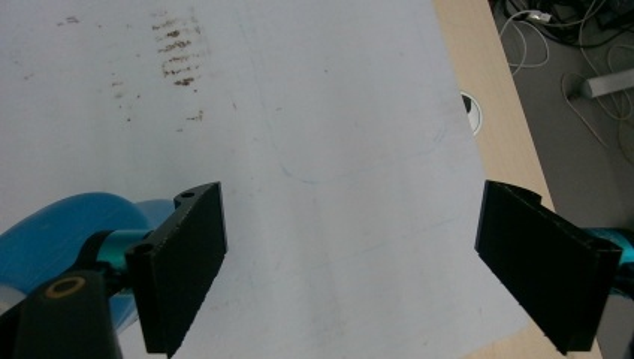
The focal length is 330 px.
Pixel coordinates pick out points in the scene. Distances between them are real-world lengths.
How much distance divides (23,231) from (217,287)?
17.2 centimetres

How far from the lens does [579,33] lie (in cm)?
124.4

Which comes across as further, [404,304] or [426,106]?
[426,106]

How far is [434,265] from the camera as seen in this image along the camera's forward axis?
1.015 feet

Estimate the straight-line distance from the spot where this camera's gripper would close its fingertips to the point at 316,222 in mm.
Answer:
183

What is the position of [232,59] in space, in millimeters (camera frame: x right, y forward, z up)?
(-76, 295, 109)

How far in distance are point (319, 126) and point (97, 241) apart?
0.24 m

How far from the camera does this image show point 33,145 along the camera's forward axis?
0.837 ft

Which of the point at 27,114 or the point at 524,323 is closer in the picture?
the point at 27,114

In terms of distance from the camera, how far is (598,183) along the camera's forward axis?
117.2 cm

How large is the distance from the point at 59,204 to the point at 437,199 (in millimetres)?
292

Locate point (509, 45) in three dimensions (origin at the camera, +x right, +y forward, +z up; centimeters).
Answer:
(70.2, 117.6, 48.7)

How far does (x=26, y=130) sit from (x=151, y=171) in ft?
0.33

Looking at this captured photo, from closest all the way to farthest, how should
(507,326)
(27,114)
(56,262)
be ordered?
(56,262) → (27,114) → (507,326)

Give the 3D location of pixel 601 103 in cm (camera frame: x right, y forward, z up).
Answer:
(107.9, 122.0, 28.4)

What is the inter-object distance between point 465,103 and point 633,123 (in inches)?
54.08

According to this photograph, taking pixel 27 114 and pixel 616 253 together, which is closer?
pixel 616 253

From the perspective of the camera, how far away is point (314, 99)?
1.002ft

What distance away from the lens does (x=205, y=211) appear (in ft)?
0.30

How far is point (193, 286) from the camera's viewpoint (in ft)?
0.27

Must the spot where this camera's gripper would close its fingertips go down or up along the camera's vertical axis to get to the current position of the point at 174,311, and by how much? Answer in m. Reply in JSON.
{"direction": "down", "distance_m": 0.023}

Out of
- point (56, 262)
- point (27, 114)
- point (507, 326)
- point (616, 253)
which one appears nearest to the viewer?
point (616, 253)

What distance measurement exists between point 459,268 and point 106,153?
0.33 metres

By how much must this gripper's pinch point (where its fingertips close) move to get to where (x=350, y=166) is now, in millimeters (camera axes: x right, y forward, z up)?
(23, 192, 18)

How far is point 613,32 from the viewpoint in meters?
1.28

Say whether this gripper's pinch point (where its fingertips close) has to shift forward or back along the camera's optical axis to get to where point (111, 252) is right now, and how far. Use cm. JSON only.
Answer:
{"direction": "back", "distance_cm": 3.8}

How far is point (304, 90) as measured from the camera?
305 mm
